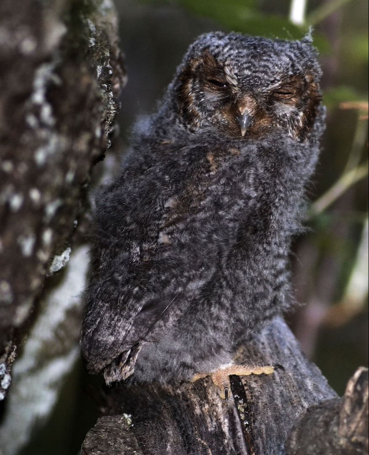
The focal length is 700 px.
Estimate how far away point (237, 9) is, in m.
0.291
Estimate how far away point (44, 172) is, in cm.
17.6
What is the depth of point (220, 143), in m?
0.261
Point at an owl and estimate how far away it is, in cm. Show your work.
Pixel: (204, 212)
Endpoints: (136, 379), (275, 40)
Apparent size = √((275 − 136)² + (379 − 40)²) = 366 px
True size ≈ 13.5 cm
Distance = focal length × true size ÷ apparent size = 700 × 13.5 ÷ 366 = 25.8 cm
